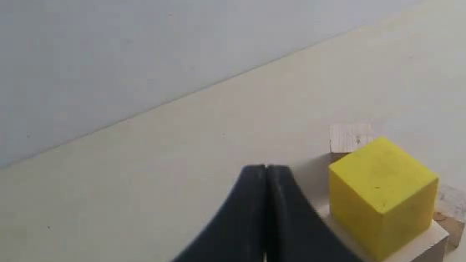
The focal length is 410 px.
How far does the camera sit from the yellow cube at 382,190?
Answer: 0.308 m
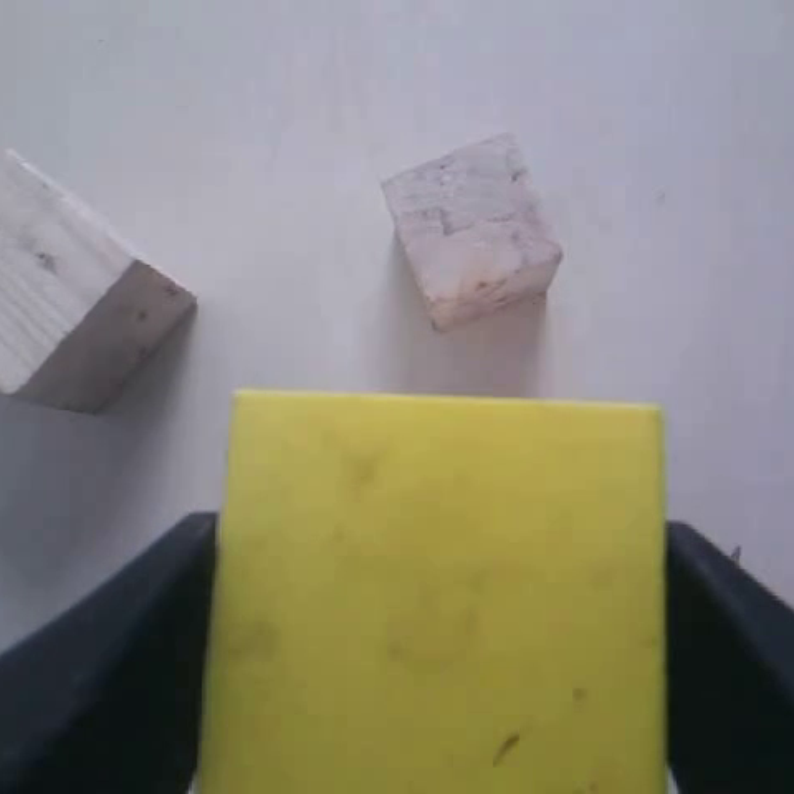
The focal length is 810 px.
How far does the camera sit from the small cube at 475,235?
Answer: 0.221 m
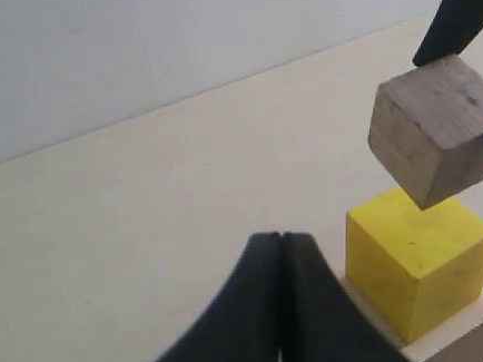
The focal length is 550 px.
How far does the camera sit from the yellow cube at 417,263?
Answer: 0.294 m
